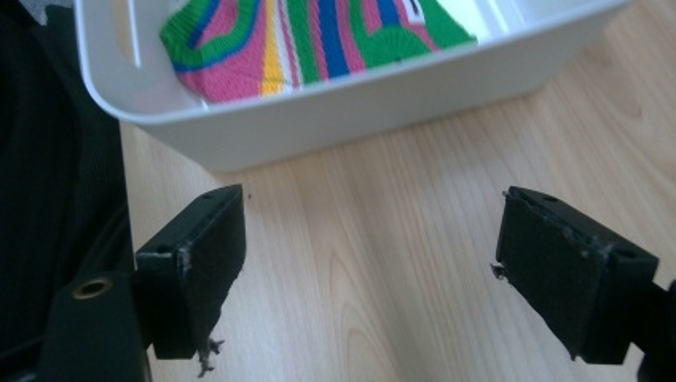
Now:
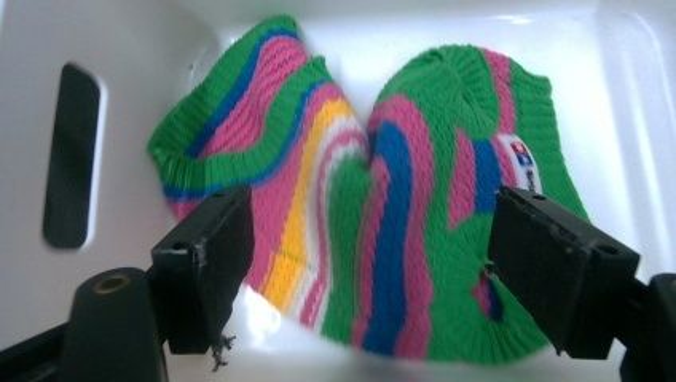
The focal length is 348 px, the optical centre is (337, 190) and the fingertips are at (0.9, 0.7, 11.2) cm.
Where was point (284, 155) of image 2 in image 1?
[253, 25]
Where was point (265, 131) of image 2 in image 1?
[237, 17]
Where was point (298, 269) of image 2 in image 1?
[279, 86]
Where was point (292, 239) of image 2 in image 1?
[271, 66]
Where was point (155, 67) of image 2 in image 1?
out of view
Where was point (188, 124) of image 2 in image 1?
[184, 27]
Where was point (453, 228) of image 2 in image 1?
[371, 34]
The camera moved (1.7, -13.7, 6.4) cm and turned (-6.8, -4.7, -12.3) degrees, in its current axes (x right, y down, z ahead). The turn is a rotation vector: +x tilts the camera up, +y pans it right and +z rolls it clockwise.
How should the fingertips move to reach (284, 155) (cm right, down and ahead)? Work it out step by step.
Match in image 1: (253, 25)
Lens distortion: small
Without the rotation = (253, 25) rotated by (6.8, 4.7, 12.3) degrees = (321, -38)
Disparity in y = -38 − 155 = -193 px
Pixels from centre = -38 − 190 = -228 px
Depth = (focal length × move down − pixels from centre × move ahead) / disparity = (348 × (-13.7) − (-228) × 6.4) / (-193) = (-4767.6 − (-1459.2)) / (-193) = -3308.4 / (-193) = 17.1 cm
Right of the camera = (x − centre x) × depth / focal length = (284 − 337) × 17.1 / 348 = -2.6 cm
Down from the camera = (y − centre y) × depth / focal length = (155 − 190) × 17.1 / 348 = -1.7 cm
From the fingertips = (right, down, depth) − fingertips = (-2.6, -1.7, 17.1) − (0.9, 0.7, 11.2) = (-3.5, -2.4, 5.9) cm
Between the fingers? no
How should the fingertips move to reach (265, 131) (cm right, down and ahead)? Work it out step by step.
Match in image 1: (237, 17)
Lens distortion: small
Without the rotation = (237, 17) rotated by (6.8, 4.7, 12.3) degrees = (307, -50)
Disparity in y = -50 − 131 = -181 px
Pixels from centre = -50 − 190 = -240 px
Depth = (focal length × move down − pixels from centre × move ahead) / disparity = (348 × (-13.7) − (-240) × 6.4) / (-181) = (-4767.6 − (-1536)) / (-181) = -3231.6 / (-181) = 17.9 cm
Right of the camera = (x − centre x) × depth / focal length = (265 − 337) × 17.9 / 348 = -3.7 cm
Down from the camera = (y − centre y) × depth / focal length = (131 − 190) × 17.9 / 348 = -3.0 cm
From the fingertips = (right, down, depth) − fingertips = (-3.7, -3.0, 17.9) − (0.9, 0.7, 11.2) = (-4.6, -3.7, 6.7) cm
Between the fingers? no
